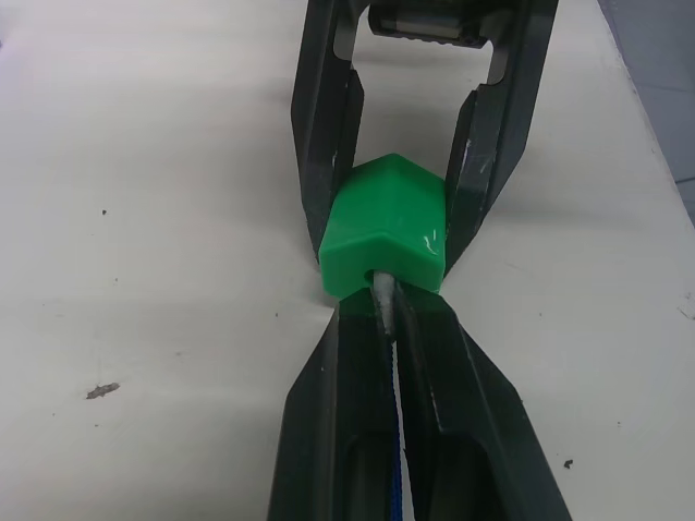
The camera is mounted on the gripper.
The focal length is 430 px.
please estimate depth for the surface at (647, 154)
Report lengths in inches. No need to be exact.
6 in
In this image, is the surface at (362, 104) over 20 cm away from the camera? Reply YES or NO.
NO
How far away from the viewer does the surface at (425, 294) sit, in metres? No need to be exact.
0.09 m
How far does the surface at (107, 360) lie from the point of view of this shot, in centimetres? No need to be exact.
11 cm
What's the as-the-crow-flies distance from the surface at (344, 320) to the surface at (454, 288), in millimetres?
48 mm
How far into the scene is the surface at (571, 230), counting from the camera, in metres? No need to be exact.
0.13 m
